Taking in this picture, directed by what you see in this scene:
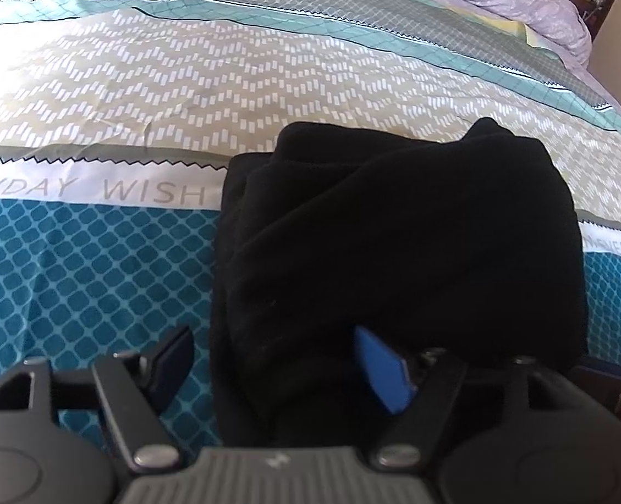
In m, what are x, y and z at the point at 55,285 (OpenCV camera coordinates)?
(-0.130, 0.018, 0.181)

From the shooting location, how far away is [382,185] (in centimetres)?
15.5

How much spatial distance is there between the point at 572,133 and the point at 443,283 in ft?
1.834

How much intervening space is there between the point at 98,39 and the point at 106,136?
0.184 metres

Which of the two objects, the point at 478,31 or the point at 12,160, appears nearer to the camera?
the point at 12,160

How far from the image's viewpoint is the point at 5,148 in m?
0.229

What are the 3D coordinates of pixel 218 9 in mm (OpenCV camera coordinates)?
(-115, -316, 457)

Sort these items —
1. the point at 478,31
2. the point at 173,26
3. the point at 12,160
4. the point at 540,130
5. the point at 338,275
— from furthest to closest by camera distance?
1. the point at 478,31
2. the point at 540,130
3. the point at 173,26
4. the point at 12,160
5. the point at 338,275

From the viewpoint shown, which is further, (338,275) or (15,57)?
(15,57)

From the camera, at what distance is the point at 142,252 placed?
210 mm

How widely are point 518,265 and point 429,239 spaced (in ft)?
0.146

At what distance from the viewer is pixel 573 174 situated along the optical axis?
43.9 cm

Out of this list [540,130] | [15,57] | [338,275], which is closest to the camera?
[338,275]

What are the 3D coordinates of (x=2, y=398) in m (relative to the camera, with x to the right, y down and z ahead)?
(-0.070, 0.035, 0.071)

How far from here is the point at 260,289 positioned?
146 mm

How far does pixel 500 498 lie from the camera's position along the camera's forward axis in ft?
0.162

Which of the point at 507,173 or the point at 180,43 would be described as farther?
the point at 180,43

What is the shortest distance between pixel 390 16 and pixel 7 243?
0.634 m

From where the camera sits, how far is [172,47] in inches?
14.26

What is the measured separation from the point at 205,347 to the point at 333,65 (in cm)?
35.3

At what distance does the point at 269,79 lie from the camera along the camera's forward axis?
364 millimetres

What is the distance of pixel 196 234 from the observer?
22.6 centimetres

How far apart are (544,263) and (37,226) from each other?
26.5cm
